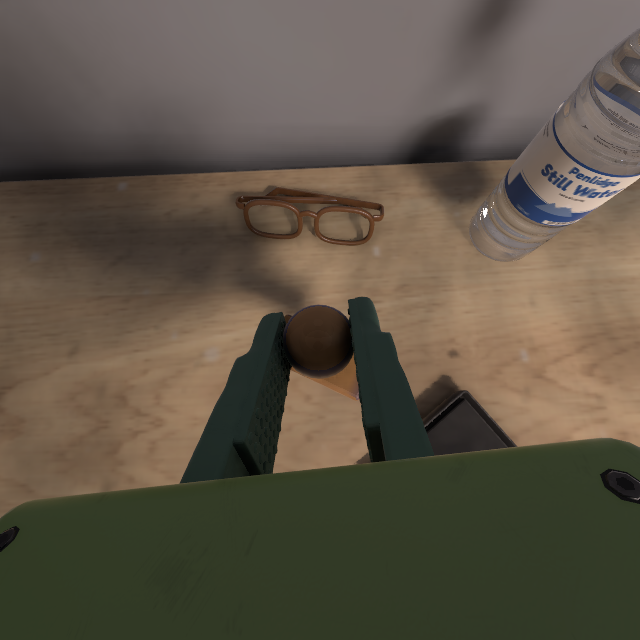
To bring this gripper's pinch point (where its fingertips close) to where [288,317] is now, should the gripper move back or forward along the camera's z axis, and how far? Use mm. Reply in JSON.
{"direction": "forward", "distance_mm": 25}

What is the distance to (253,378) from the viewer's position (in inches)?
3.63

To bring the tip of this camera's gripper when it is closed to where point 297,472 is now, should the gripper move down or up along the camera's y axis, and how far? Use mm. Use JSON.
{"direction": "down", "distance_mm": 30}

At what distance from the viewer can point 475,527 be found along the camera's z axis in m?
0.035

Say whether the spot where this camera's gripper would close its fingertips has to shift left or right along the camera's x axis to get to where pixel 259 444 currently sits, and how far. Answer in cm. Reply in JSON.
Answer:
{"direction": "left", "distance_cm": 1.7}

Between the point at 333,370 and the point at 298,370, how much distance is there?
0.015 m

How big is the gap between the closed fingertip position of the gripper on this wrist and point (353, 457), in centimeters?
14.4

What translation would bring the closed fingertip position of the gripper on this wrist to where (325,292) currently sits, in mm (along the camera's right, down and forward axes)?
(5, -22, 119)

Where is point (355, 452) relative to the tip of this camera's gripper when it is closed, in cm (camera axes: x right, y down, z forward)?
(2.9, 11.2, 8.2)

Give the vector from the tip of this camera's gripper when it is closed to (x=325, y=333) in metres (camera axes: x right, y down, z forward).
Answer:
(0.002, 0.009, -0.039)

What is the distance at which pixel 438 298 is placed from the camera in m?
0.261

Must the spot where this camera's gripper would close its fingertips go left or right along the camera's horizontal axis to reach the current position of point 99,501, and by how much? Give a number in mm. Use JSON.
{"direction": "left", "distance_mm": 40}

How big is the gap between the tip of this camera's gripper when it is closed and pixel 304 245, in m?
0.150

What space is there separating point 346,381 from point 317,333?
6.4cm

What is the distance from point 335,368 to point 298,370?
0.61 inches

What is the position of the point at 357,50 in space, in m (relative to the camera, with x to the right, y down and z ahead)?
(0.029, -0.210, 0.220)

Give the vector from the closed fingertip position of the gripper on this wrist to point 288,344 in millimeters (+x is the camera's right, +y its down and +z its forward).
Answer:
(-13, 14, -34)

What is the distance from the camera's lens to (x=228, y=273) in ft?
0.893

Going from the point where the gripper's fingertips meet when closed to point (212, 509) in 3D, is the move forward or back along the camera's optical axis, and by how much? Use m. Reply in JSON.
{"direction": "back", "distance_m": 0.102}

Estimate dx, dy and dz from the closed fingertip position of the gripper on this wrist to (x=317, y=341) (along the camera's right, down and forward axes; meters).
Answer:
(-0.001, 0.012, -0.040)
